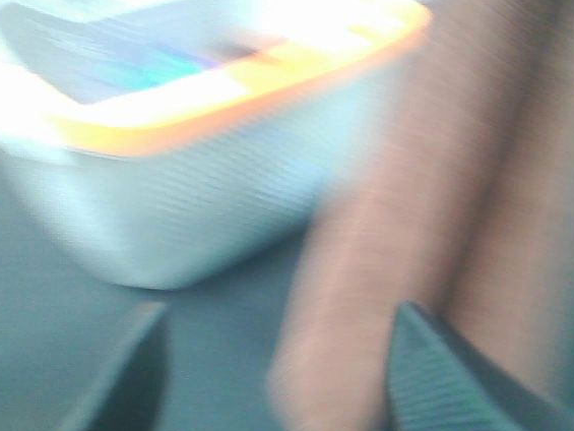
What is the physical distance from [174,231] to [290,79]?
14.2cm

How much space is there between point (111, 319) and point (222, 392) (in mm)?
107

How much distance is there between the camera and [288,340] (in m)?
0.40

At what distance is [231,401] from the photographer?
0.37 meters

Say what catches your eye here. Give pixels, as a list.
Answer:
- towel [410, 246]

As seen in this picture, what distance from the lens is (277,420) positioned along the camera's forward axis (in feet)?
1.19

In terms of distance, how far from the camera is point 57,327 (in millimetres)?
393

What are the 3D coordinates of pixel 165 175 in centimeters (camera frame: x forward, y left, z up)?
(33.1, 8.0, 2.6)

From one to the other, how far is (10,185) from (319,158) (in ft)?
0.96

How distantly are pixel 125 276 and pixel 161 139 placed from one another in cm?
15.4

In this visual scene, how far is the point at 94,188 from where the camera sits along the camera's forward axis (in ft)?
1.08

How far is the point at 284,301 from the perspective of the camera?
0.42m

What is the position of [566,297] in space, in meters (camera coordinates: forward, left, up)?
(0.433, -0.233, -0.068)

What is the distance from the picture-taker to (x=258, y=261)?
0.45m

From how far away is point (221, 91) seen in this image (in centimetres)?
30.3
